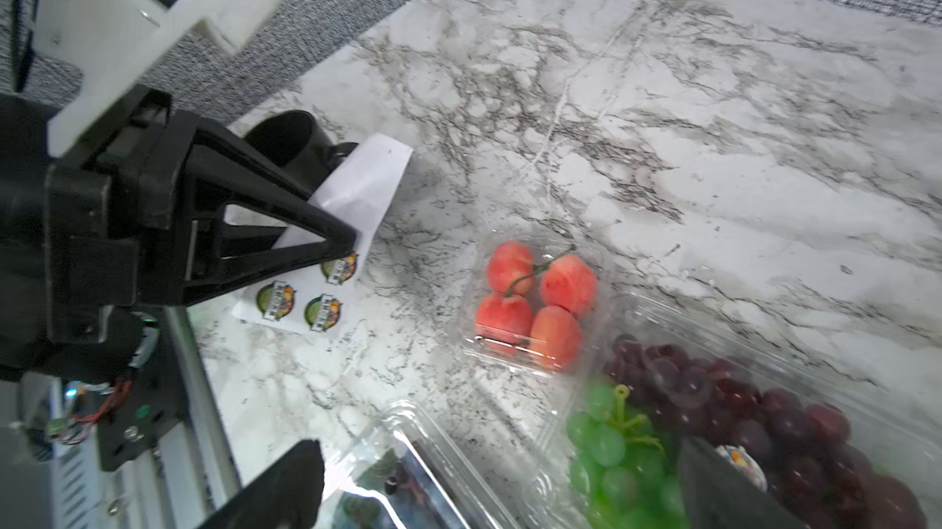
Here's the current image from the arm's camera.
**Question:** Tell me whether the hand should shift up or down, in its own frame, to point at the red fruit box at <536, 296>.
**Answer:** Down

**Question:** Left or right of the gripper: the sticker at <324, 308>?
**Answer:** Left

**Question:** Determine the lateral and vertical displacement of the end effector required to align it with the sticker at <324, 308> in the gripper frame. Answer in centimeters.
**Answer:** Left 9.7 cm; down 2.7 cm

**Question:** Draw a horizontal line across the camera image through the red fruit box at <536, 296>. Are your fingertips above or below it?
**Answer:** Below

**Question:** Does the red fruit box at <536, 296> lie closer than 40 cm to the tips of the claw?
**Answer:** Yes

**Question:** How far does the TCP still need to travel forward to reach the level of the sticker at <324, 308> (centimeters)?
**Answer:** Approx. 10.4 cm

